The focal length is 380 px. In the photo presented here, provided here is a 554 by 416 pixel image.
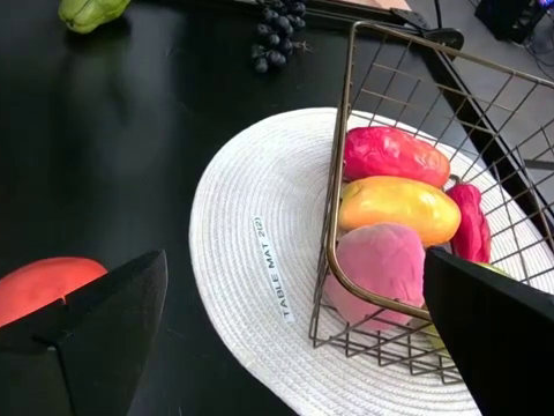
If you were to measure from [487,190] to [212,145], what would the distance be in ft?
1.017

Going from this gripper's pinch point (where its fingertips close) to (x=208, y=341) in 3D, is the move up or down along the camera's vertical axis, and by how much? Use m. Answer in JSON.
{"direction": "down", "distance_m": 0.075}

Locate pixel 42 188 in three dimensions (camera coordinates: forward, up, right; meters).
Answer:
(0.304, 0.016, -0.194)

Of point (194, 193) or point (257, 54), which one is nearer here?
point (194, 193)

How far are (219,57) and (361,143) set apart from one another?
236mm

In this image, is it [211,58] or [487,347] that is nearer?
[487,347]

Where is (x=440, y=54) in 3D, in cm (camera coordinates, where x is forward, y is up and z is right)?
(60.7, 24.6, 26.2)

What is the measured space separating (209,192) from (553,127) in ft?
8.884

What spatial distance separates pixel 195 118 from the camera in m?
0.398

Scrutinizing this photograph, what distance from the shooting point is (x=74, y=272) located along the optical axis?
0.207 meters

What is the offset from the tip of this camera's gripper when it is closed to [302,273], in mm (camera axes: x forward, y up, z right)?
(202, -36, 13)

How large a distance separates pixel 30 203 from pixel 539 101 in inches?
119.79

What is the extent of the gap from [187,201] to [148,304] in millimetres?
245

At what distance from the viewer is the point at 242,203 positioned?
0.340 m

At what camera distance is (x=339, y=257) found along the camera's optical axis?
270mm

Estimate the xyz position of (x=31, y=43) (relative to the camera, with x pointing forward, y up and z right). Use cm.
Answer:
(41.0, 18.5, -27.5)

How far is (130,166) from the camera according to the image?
339 millimetres

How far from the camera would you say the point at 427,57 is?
0.615 m

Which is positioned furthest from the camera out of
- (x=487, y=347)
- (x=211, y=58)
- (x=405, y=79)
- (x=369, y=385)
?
(x=405, y=79)

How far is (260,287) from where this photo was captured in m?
0.294

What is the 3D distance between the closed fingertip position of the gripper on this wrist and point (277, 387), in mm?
176

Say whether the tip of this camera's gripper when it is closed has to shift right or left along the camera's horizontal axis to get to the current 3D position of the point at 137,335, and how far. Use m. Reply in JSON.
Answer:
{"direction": "left", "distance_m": 0.040}

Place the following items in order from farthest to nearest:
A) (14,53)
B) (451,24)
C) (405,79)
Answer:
(451,24) > (405,79) > (14,53)

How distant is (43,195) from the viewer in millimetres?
300

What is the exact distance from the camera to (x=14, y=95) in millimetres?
358

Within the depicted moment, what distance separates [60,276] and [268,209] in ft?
0.600

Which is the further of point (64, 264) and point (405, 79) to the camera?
point (405, 79)
